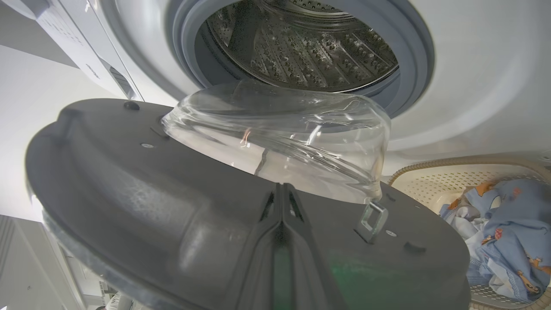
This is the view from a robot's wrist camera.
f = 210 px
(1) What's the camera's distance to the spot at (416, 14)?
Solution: 151 mm from the camera.
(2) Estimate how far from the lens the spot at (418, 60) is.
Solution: It's 192 mm away.
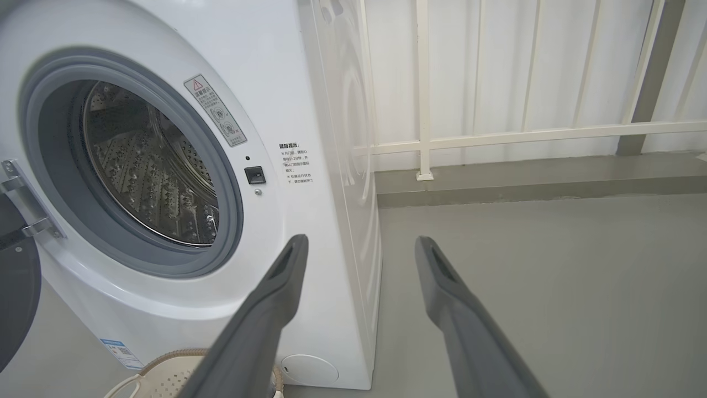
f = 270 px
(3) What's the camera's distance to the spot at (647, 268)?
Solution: 665 mm from the camera.
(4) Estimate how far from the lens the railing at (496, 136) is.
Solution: It's 1011 mm away.
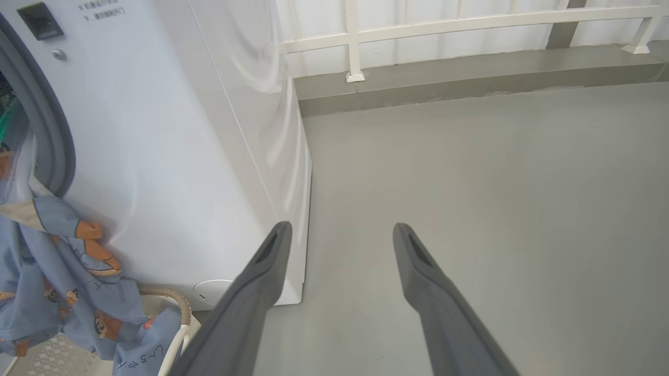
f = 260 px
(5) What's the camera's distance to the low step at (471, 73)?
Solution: 929 mm from the camera.
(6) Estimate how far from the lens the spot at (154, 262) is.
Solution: It's 345 mm away.
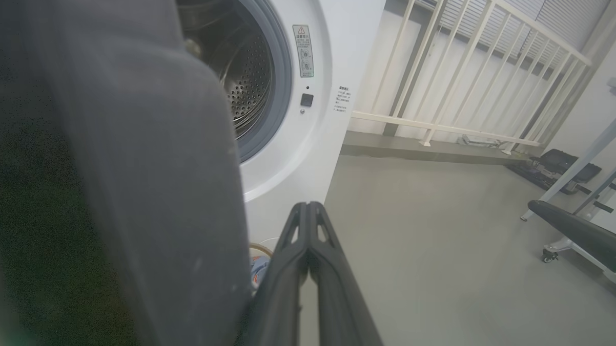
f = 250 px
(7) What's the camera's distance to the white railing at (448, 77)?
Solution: 1493 mm from the camera.
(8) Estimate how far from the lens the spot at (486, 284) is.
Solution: It's 798 mm away.
